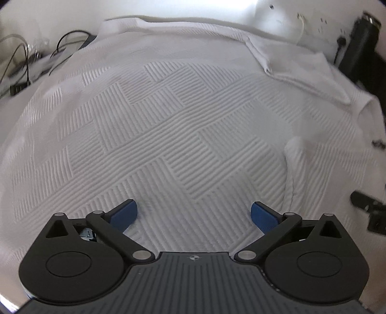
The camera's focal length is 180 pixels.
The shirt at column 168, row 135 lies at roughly 0.198 m from the camera.
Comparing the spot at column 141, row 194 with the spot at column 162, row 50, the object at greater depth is the spot at column 162, row 50.
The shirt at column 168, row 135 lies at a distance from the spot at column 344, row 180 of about 0.236 m.
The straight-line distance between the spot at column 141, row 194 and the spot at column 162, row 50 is 0.288 m.
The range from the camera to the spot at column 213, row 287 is 0.044 m.
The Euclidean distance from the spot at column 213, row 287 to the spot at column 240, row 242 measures 0.110 m.
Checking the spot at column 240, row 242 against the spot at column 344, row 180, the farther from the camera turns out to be the spot at column 344, row 180.
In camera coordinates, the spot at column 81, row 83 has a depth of 0.250 m.
